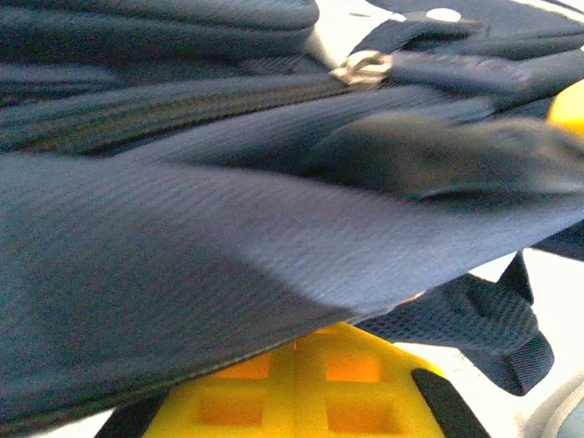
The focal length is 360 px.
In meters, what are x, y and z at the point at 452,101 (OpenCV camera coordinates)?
(0.037, -0.028, 0.084)

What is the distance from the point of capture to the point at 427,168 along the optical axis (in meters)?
0.060

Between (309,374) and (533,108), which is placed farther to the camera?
(533,108)

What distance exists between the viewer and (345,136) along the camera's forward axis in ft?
0.215

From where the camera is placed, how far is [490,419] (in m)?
0.211

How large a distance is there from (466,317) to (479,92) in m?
0.135

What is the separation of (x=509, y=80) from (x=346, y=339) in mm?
69

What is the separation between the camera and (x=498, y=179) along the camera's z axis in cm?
6.0

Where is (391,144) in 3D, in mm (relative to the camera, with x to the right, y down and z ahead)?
(17, -13, 62)

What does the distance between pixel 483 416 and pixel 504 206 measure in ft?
0.674

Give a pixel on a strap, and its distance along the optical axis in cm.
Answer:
(479, 320), 18.4 cm

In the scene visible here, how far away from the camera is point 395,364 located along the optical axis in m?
0.065

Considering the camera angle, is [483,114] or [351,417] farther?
[483,114]

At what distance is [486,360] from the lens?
0.676 feet

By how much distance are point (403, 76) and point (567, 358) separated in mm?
280

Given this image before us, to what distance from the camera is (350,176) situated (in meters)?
0.065

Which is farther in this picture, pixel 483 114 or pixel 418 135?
pixel 483 114

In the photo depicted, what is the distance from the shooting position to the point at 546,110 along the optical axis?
0.086 metres
